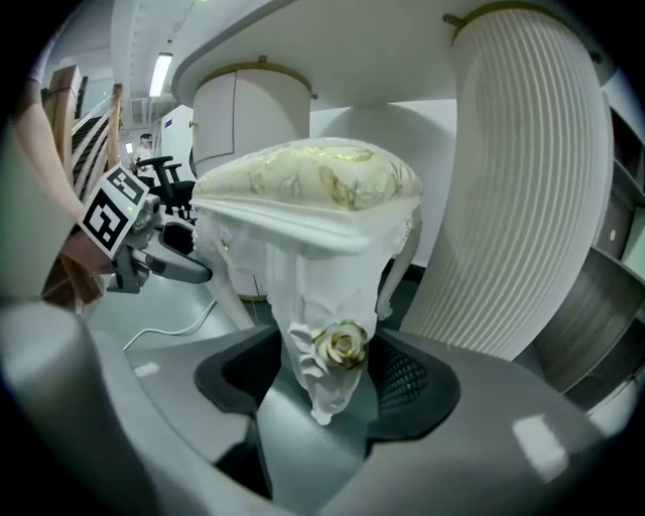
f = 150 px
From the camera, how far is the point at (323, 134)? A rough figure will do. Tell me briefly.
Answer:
About 622 millimetres from the camera.
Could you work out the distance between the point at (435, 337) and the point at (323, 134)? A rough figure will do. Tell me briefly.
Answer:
Estimated: 864 millimetres.
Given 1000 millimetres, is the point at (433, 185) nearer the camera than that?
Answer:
Yes.
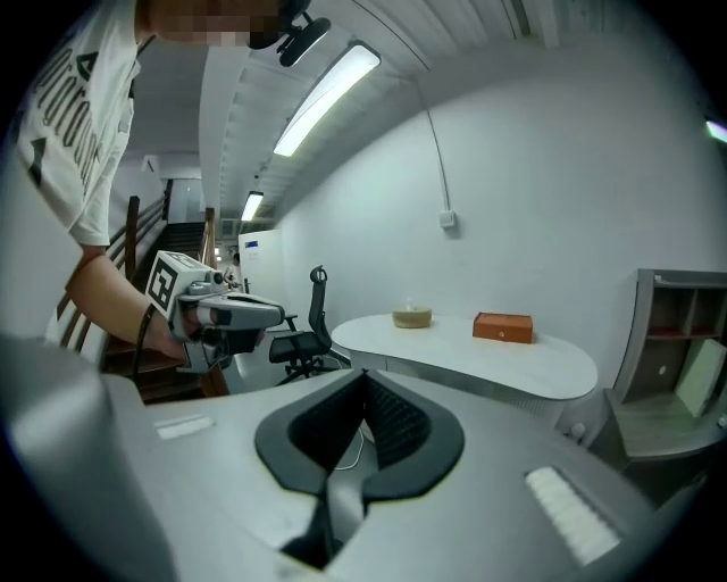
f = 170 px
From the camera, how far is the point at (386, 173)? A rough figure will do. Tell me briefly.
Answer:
About 1170 millimetres from the camera.
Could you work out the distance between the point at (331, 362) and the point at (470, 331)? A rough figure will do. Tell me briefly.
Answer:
Estimated: 1719 millimetres.
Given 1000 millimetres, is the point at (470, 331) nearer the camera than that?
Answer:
Yes.
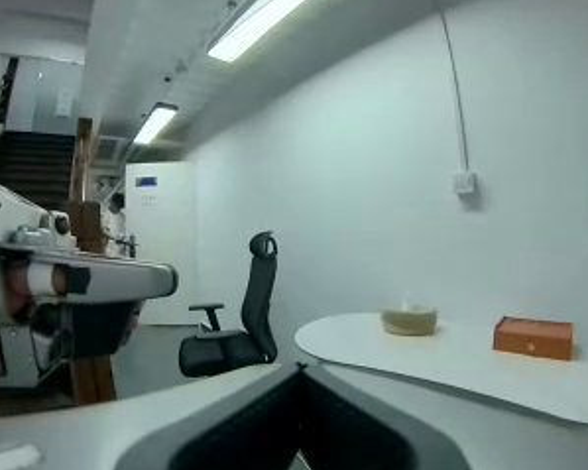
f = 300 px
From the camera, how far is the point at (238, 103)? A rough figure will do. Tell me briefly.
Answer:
About 2579 millimetres from the camera.
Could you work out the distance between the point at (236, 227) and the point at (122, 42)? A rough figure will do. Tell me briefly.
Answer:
Estimated: 1696 millimetres.
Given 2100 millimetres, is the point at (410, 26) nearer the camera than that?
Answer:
Yes.
